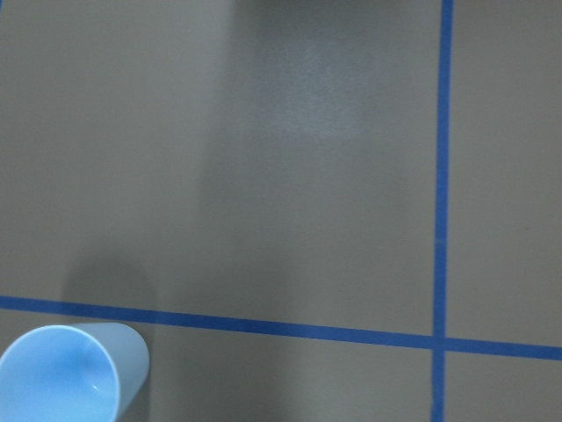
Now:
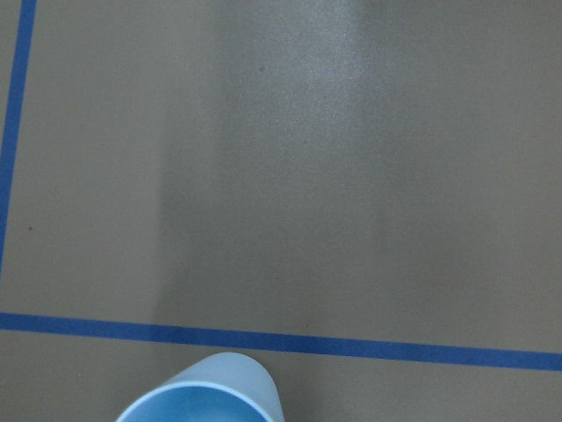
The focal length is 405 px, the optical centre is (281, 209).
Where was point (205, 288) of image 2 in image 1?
[102, 276]
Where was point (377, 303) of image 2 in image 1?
[226, 289]
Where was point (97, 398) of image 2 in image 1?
hidden
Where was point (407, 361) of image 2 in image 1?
[245, 333]
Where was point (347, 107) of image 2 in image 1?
[213, 146]
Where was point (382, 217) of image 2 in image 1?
[233, 227]
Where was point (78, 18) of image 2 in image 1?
[23, 75]
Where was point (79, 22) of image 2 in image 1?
[23, 78]
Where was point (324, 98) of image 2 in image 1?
[197, 139]
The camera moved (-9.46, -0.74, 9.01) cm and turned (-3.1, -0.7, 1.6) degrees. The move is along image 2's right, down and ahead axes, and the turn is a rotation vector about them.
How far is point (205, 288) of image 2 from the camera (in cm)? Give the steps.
In image 1: (102, 276)
Lens distortion: small
Corrected for the turn = (102, 276) rotated by (3.1, 0.7, -1.6) degrees = (111, 258)
Shift in x = 111 - 205 = -94 px
Pixels from centre = 111 - 281 = -170 px
Depth = (focal length * move right - pixels from centre * move ahead) / shift = (405 * (-9.46) - (-170) * 9.01) / (-94) = (-3831.3 - (-1531.7)) / (-94) = -2299.6 / (-94) = 24.5 cm
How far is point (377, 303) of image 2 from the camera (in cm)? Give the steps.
In image 1: (226, 289)
Lens distortion: small
Corrected for the turn = (226, 289) rotated by (3.1, 0.7, -1.6) degrees = (233, 268)
Shift in x = 233 - 377 = -144 px
Pixels from centre = 233 - 281 = -48 px
Depth = (focal length * move right - pixels from centre * move ahead) / shift = (405 * (-9.46) - (-48) * 9.01) / (-144) = (-3831.3 - (-432.48)) / (-144) = -3398.82 / (-144) = 23.6 cm
